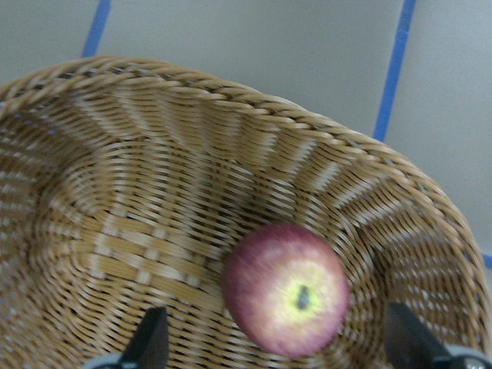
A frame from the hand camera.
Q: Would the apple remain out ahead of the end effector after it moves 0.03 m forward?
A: yes
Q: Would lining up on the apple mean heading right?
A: yes
